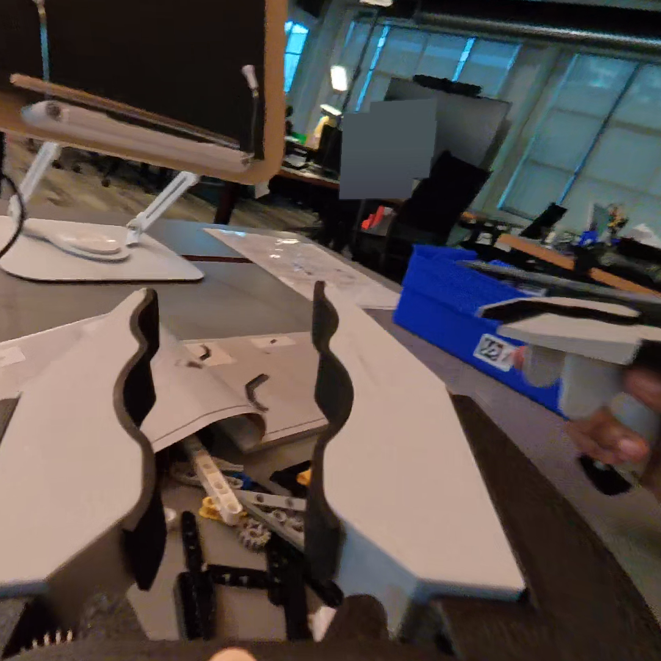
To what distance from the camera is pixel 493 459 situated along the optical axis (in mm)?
87

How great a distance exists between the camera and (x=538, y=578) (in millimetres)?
69

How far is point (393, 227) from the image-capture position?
267.9cm

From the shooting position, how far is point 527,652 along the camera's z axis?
0.198 feet

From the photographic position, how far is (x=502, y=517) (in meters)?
0.077

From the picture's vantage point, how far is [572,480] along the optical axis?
442 millimetres

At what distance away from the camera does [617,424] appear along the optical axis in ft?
1.117

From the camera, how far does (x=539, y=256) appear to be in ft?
5.948

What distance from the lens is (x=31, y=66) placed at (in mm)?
326
